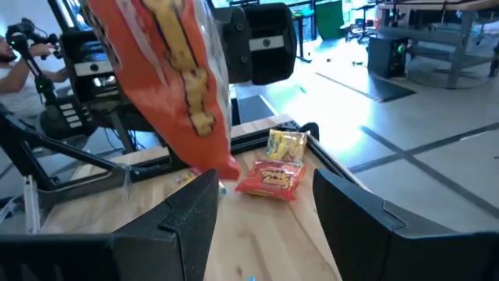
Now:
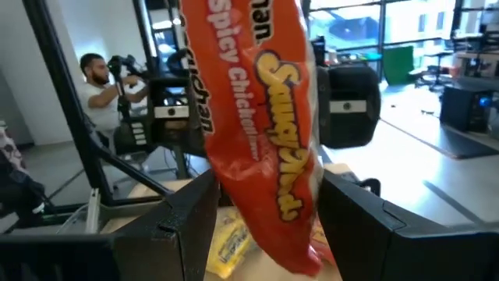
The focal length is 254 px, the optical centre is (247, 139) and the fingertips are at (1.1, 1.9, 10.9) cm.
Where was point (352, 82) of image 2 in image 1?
[268, 19]
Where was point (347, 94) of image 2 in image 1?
[266, 32]
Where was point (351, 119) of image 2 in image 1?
[271, 54]
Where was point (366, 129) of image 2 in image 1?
[286, 63]
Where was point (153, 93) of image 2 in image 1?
[70, 51]
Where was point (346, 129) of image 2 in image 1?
[268, 65]
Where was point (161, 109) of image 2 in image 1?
[82, 66]
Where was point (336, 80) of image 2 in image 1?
[254, 18]
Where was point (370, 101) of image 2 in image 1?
[286, 35]
